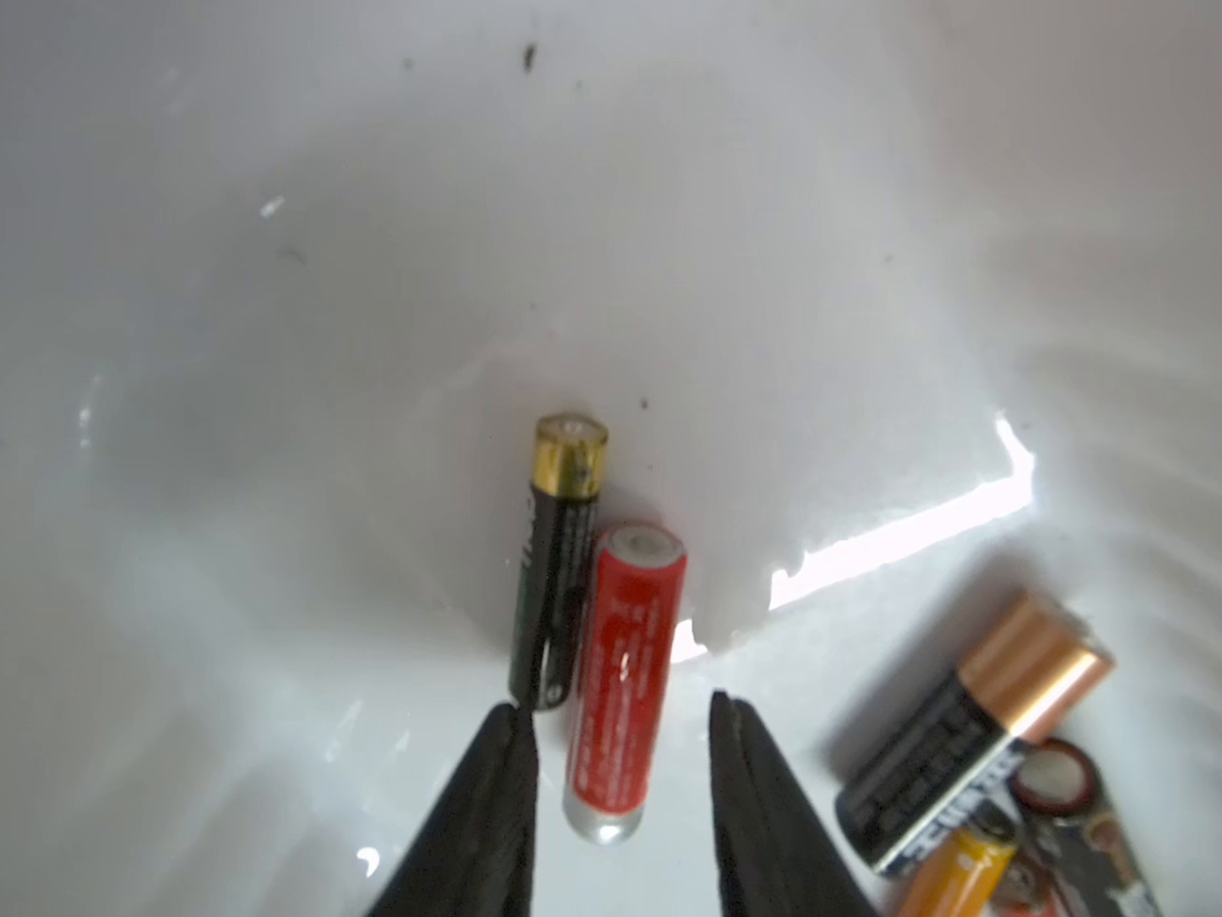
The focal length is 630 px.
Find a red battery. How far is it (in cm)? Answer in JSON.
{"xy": [624, 679], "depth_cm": 9.5}
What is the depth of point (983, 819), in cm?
10.9
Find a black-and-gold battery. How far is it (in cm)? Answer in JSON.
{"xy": [554, 559], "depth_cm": 9.6}
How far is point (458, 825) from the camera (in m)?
0.070
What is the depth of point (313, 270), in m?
0.088
